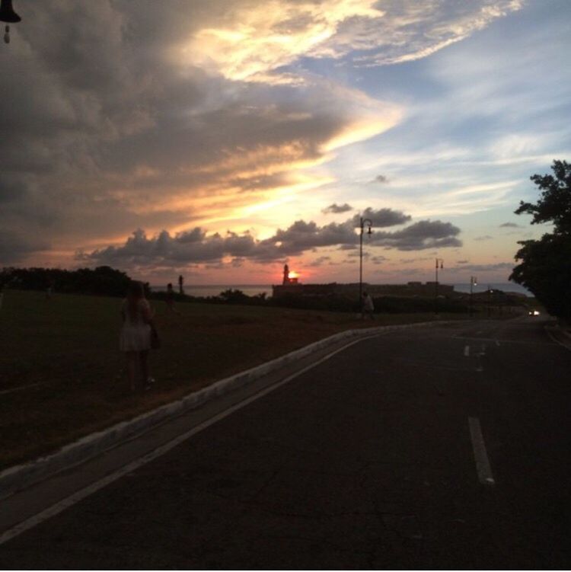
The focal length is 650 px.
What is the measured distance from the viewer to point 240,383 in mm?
12367

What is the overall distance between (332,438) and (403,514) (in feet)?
8.90

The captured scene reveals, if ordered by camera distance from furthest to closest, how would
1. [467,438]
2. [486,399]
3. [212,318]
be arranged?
[212,318], [486,399], [467,438]

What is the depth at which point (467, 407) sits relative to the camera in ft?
33.9

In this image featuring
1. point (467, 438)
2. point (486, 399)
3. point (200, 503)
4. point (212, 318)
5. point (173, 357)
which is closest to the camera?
point (200, 503)

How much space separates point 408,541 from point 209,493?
1.87 m

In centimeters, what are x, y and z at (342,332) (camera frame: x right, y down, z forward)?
(234, 189, 2650)

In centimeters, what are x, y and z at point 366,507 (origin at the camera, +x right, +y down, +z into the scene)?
(67, 184, 541)

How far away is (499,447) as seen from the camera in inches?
302

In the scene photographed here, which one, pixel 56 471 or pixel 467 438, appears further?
pixel 467 438

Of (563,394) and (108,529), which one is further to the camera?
(563,394)

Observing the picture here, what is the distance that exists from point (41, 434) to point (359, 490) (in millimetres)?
3901

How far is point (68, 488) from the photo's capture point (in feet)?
19.4

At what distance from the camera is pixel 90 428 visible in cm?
777

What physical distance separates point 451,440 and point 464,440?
6.5 inches

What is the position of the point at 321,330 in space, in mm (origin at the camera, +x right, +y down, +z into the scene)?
(1511, 1877, 27188)

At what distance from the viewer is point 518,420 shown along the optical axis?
369 inches

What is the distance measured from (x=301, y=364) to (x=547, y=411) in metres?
6.78

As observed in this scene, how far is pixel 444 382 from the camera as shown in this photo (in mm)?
13094

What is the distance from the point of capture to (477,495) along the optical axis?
228 inches

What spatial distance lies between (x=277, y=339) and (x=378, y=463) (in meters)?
15.2

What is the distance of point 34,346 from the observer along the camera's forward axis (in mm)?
17594

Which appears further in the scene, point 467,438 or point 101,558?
point 467,438
